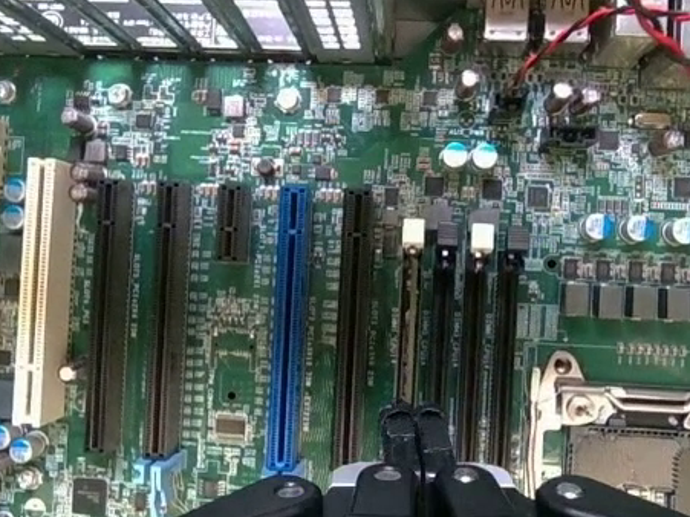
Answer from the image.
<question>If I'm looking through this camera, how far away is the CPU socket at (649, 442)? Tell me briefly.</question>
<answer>About 185 mm from the camera.</answer>
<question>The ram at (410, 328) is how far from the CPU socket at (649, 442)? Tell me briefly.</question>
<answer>Just about 84 mm.</answer>
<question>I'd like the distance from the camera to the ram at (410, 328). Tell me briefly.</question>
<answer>Its depth is about 185 mm.</answer>
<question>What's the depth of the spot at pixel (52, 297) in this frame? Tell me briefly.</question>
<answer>The spot at pixel (52, 297) sits about 196 mm away.</answer>
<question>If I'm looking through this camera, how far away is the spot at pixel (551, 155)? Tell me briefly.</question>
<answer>The spot at pixel (551, 155) sits about 192 mm away.</answer>
